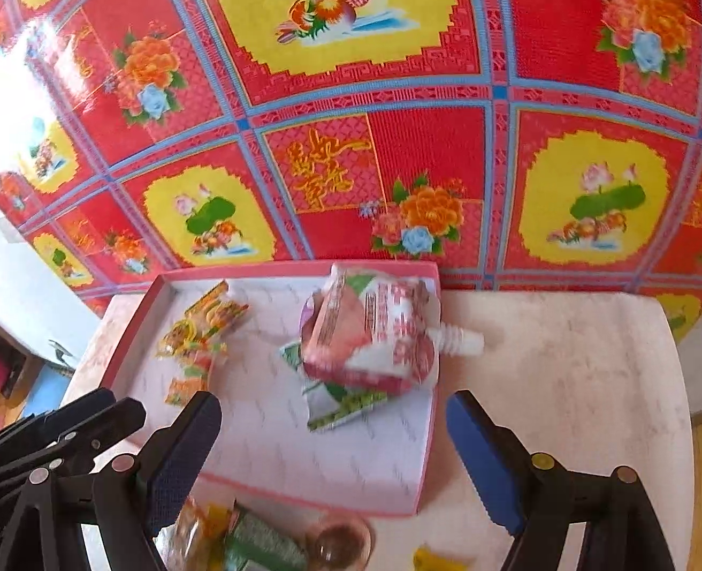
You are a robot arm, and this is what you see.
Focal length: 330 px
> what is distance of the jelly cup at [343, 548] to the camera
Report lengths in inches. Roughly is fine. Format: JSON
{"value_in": 6}
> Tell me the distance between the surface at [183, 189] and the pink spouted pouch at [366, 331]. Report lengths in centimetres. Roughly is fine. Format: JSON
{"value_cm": 18}
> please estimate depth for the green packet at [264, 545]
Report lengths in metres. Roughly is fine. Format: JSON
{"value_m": 0.13}
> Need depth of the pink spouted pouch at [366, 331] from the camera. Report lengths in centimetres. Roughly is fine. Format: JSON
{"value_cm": 17}
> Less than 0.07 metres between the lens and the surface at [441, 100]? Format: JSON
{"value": false}
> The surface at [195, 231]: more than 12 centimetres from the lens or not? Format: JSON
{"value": true}
